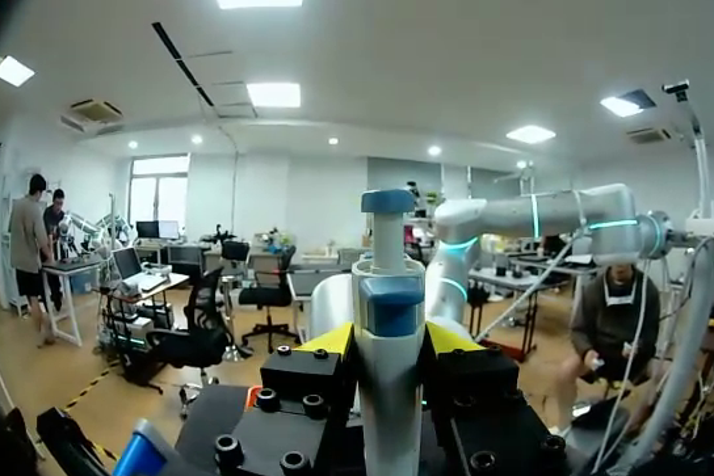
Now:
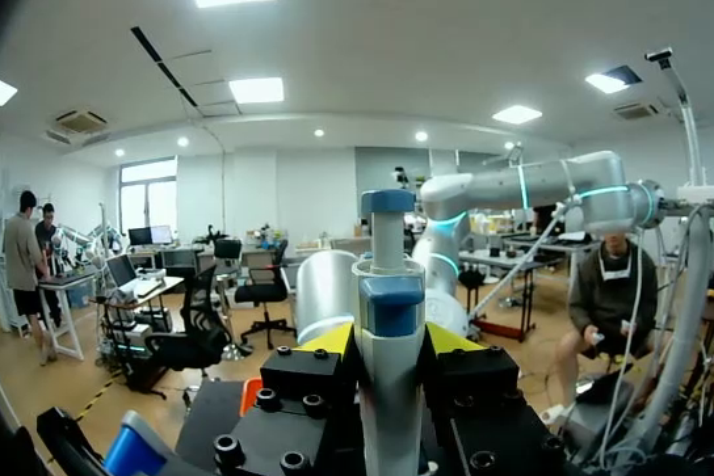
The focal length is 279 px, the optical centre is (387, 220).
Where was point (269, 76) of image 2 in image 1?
[287, 82]
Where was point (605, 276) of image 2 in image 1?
[609, 301]
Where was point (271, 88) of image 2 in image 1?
[287, 93]
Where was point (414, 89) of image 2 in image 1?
[430, 104]
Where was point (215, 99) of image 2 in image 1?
[232, 100]
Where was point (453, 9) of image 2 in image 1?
[473, 27]
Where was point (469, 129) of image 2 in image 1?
[482, 146]
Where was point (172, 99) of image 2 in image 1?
[189, 96]
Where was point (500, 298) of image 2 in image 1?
[503, 318]
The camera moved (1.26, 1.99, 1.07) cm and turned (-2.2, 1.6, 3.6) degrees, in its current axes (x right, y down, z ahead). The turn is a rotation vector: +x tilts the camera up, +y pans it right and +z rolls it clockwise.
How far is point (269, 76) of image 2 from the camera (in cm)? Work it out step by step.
Match in image 1: (287, 82)
Lens distortion: too large to triangulate
Depth by eye ≈ 242.7 cm
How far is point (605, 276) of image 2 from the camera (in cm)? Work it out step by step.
Match in image 1: (609, 301)
Lens distortion: too large to triangulate
Depth by eye ≈ 98.2 cm
